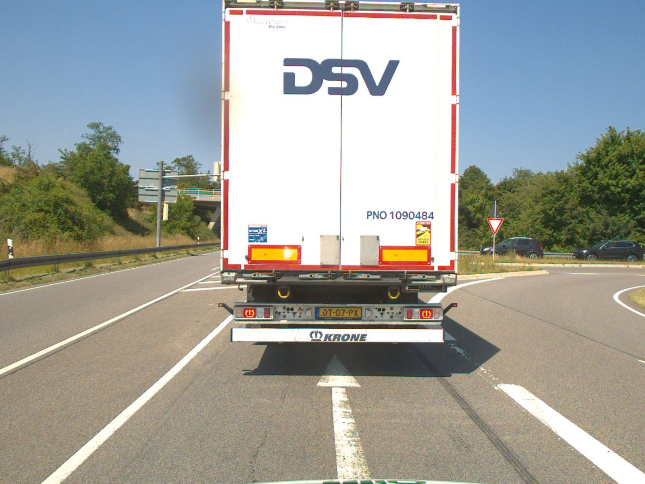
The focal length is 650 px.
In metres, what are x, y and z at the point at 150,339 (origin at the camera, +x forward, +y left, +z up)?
(9.76, 2.55, -1.37)

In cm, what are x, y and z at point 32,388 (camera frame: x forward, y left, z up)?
(663, 292, -140)

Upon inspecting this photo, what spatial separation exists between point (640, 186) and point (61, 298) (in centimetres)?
4685

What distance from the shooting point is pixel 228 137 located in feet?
22.7

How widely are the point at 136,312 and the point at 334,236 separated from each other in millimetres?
7197

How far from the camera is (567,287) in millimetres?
22259

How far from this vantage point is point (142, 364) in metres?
7.98

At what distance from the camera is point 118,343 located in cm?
937

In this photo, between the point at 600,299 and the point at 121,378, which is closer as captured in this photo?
the point at 121,378

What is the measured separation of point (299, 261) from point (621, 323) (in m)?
8.45

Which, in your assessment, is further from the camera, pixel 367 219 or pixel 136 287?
pixel 136 287

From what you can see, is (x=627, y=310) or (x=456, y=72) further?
(x=627, y=310)

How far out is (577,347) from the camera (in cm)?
922

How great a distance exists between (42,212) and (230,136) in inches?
1203

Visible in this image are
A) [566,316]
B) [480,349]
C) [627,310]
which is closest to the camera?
[480,349]

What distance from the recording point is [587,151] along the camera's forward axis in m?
52.2

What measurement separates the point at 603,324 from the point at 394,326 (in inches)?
205

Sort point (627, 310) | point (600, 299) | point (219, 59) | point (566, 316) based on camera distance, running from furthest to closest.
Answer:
point (600, 299) > point (627, 310) > point (566, 316) > point (219, 59)

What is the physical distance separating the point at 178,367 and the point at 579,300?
518 inches

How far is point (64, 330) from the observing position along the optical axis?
10451mm

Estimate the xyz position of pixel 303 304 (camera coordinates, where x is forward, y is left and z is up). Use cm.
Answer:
(993, 29, -91)

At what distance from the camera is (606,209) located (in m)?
51.3

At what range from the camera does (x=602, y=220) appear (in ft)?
166
